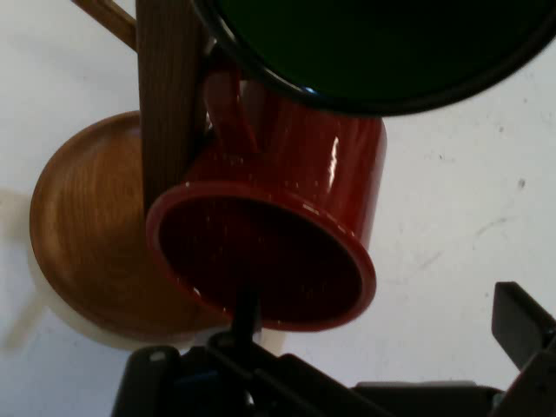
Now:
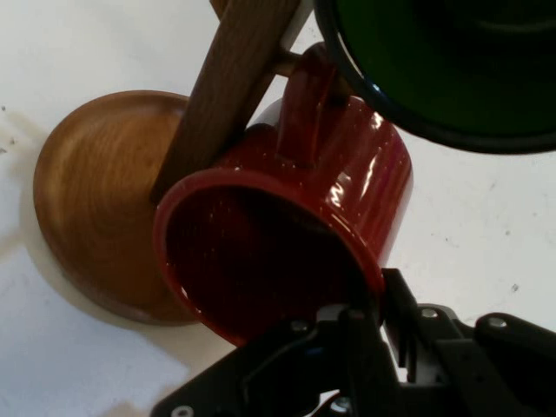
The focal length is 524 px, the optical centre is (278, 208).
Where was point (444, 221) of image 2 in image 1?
[434, 141]
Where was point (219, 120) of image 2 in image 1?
[174, 143]
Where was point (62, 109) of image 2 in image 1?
[36, 166]
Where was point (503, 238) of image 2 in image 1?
[498, 137]
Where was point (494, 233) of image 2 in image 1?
[488, 134]
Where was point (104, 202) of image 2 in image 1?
[104, 244]
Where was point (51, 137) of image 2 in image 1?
[34, 200]
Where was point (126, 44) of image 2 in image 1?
[73, 78]
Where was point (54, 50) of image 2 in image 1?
[8, 111]
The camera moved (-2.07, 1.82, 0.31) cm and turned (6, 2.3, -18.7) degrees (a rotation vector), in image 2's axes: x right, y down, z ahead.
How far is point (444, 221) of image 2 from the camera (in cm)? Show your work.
Same point in image 1: (434, 141)
Lens distortion: small
With the camera's turn undone = (434, 141) rotated by (-6, -2.3, 18.7) degrees = (415, 245)
Parallax in x = 415 − 444 = -29 px
Pixels from centre = 415 − 278 = 137 px
Depth = (focal length × move right − pixels from centre × move ahead) ÷ parallax = (524 × (-2.07) − 137 × 0.31) ÷ (-29) = (-1084.68 − 42.47) ÷ (-29) = -1127.15 ÷ (-29) = 38.9 cm
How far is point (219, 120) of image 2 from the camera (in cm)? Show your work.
Same point in image 1: (174, 143)
Lens distortion: small
With the camera's turn undone = (174, 143) rotated by (-6, -2.3, 18.7) degrees = (171, 164)
Parallax in x = 171 − 219 = -48 px
Pixels from centre = 171 − 278 = -107 px
Depth = (focal length × move right − pixels from centre × move ahead) ÷ parallax = (524 × (-2.07) − (-107) × 0.31) ÷ (-48) = (-1084.68 − (-33.17)) ÷ (-48) = -1051.51 ÷ (-48) = 21.9 cm
